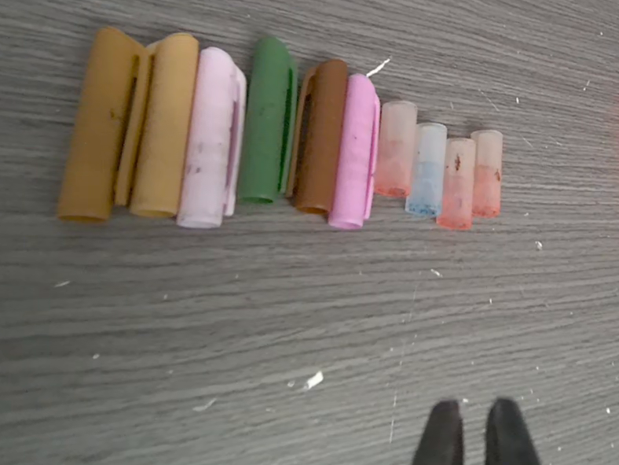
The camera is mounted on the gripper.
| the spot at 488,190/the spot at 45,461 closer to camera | spot at 45,461 |
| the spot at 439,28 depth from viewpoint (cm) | 24.5 |
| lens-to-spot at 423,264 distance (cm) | 22.6 |
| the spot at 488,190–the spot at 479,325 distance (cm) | 5.6 |
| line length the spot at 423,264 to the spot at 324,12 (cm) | 11.0 |
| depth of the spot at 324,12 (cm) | 22.6 |
